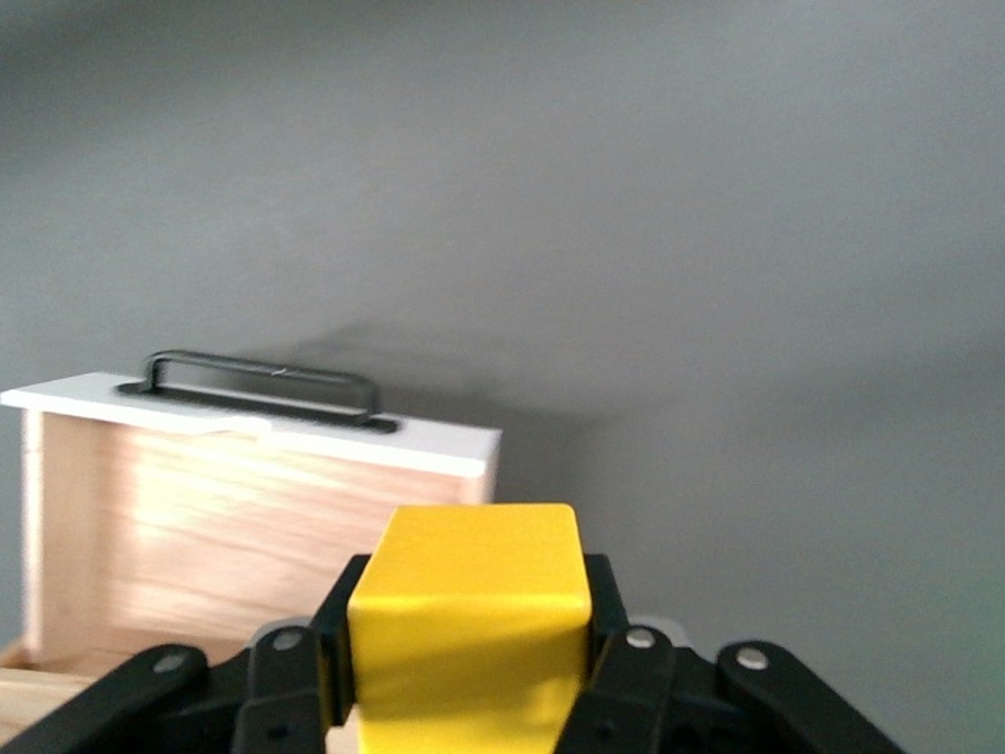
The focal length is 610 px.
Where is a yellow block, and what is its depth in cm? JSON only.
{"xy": [468, 605], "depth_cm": 11.5}
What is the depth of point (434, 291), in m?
0.517
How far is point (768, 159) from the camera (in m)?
0.468
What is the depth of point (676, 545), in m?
0.559
